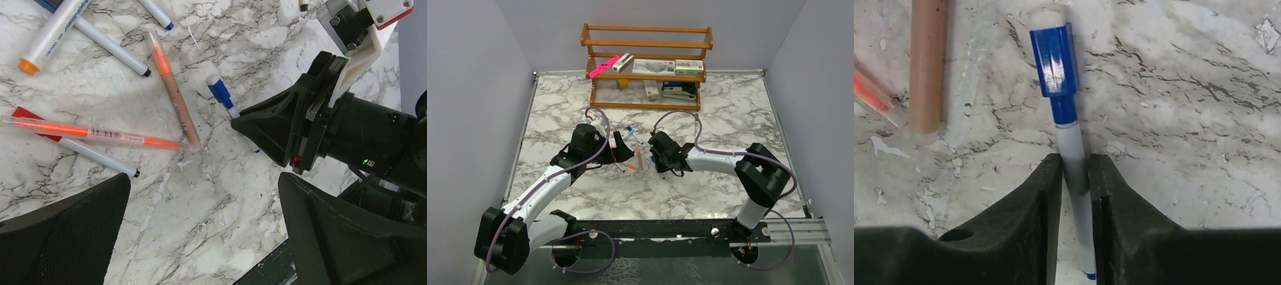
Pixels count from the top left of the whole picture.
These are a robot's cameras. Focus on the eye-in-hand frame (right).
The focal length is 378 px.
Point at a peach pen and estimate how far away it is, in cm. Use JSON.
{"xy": [930, 18], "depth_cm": 13.0}
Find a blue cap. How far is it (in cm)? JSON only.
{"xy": [1053, 61], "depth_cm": 12.9}
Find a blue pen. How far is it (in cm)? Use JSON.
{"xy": [1074, 152], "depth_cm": 14.3}
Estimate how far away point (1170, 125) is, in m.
0.144
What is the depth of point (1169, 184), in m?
0.152
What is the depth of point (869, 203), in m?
0.170
